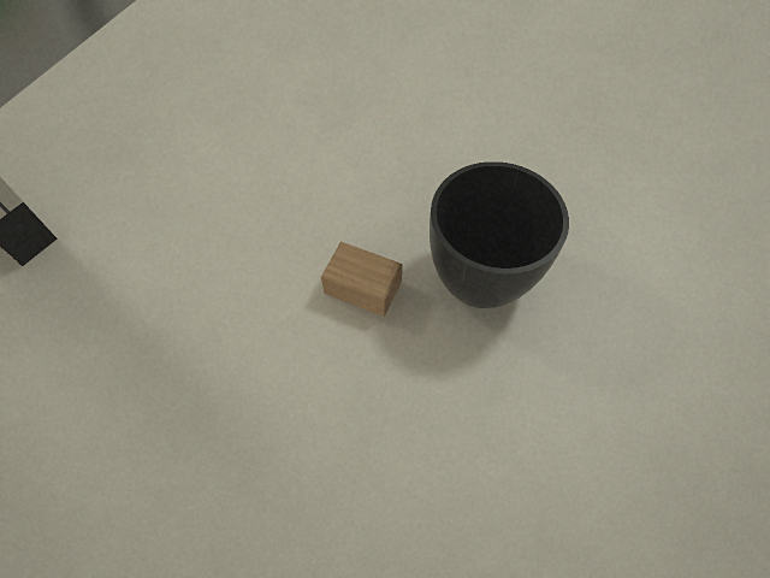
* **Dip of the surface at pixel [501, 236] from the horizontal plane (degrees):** 68
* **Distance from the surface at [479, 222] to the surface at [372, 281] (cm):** 7.1
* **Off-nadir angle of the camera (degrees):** 29
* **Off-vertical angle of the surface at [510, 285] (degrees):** 3
